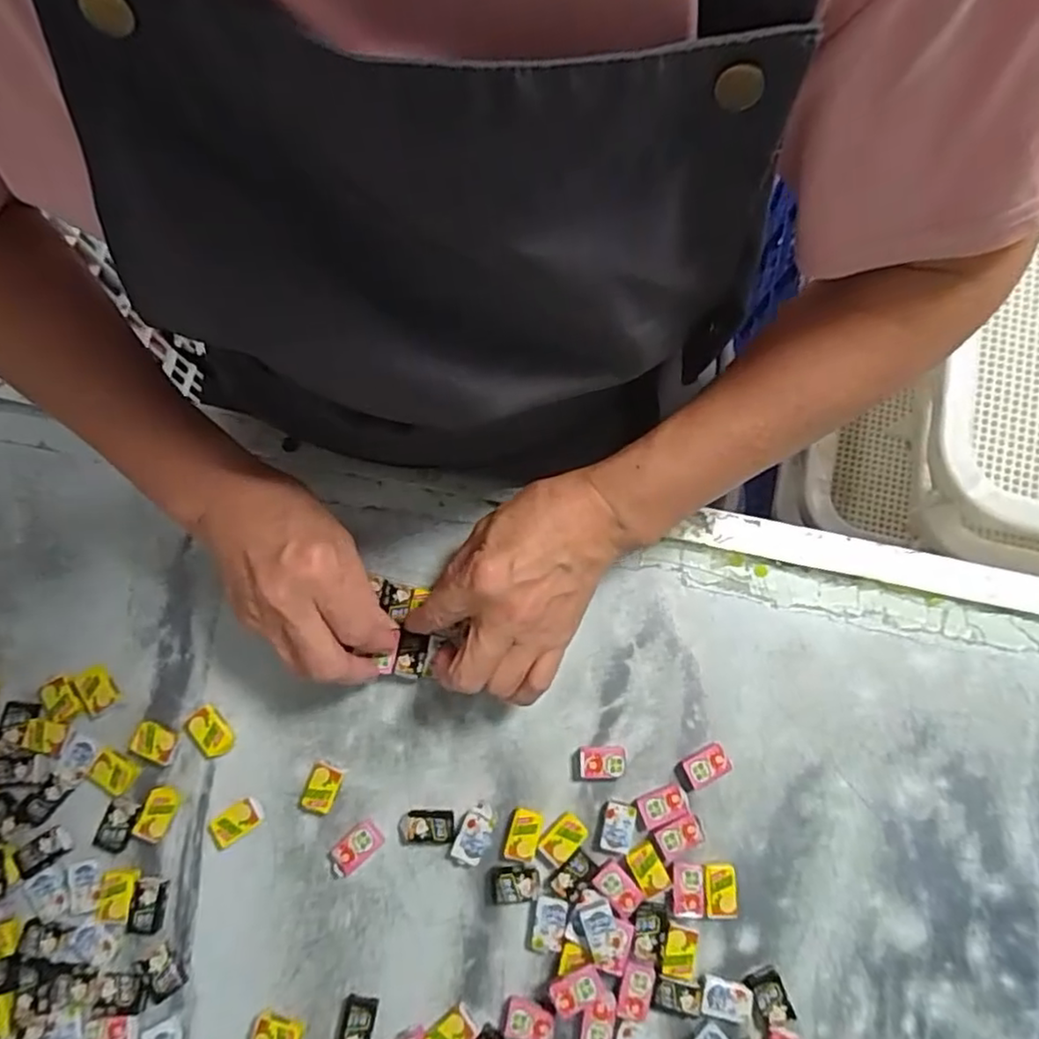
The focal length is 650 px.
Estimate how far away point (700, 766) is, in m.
0.373
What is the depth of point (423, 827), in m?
0.369
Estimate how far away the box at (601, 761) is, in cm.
38.0
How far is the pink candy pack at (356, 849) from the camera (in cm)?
37.2
